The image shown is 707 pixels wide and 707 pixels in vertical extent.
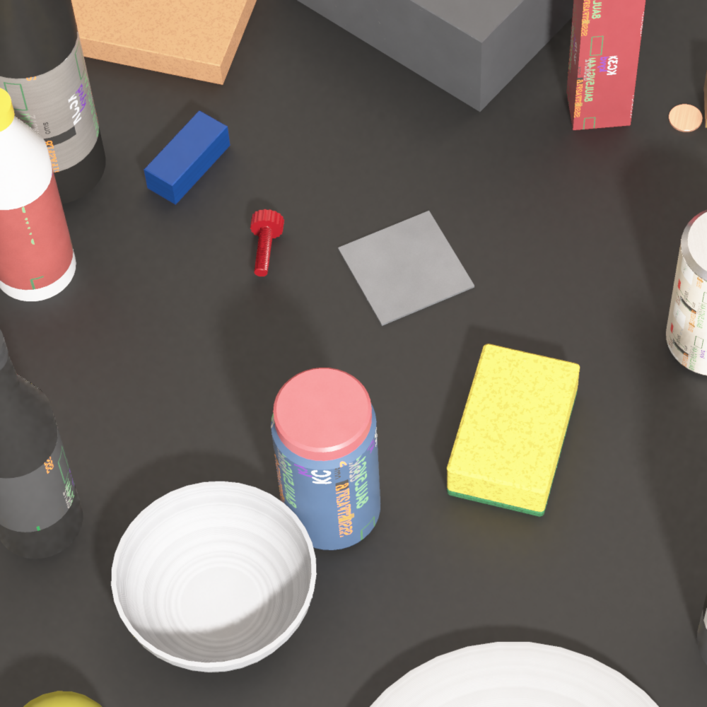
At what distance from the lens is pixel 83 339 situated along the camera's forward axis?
1562 millimetres

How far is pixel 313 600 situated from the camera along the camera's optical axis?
1.447 meters

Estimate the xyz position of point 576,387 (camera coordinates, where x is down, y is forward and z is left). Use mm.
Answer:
(24, 1508, -155)

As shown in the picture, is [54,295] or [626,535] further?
[54,295]

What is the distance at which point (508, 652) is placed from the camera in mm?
1399

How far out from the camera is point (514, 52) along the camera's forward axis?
5.406 ft

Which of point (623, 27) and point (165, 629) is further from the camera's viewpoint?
point (623, 27)

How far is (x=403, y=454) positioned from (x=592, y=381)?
14.6 cm

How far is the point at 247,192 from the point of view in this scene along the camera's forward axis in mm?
1626

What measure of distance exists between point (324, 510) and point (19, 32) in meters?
0.383

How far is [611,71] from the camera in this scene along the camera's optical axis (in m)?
1.589

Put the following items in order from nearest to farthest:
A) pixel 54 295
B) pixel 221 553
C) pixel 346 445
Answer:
1. pixel 346 445
2. pixel 221 553
3. pixel 54 295

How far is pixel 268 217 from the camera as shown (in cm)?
158.4

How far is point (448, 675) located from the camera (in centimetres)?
139.5

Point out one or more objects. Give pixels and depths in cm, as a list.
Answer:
- bolt [265,232]: 158.7 cm
- tile [406,268]: 158.2 cm

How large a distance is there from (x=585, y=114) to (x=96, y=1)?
39.4 cm

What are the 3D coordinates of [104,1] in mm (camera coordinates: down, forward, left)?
(-276, 1698, 195)

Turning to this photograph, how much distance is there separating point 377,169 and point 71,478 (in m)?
0.360
